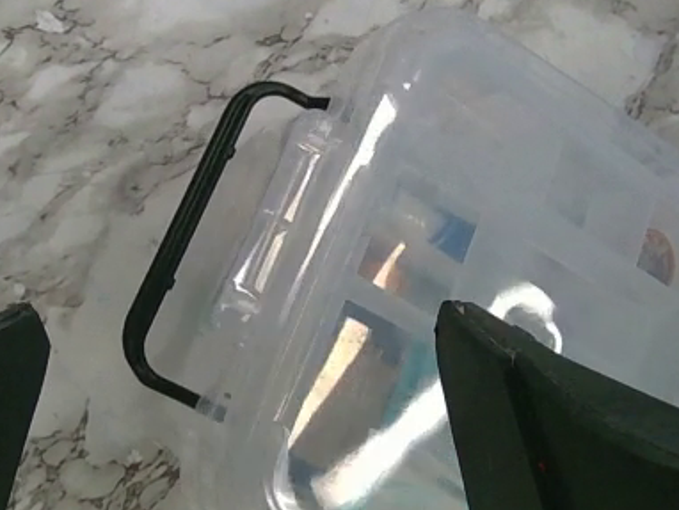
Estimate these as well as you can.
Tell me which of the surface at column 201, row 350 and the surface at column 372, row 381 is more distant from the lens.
the surface at column 201, row 350
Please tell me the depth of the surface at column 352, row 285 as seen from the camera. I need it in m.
0.197 m
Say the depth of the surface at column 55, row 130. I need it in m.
0.273 m
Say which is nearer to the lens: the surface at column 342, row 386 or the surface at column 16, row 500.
the surface at column 342, row 386
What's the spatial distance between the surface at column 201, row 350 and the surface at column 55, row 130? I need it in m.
0.111 m
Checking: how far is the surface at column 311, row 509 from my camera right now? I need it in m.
0.189 m
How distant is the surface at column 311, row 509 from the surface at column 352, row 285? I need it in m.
0.061 m
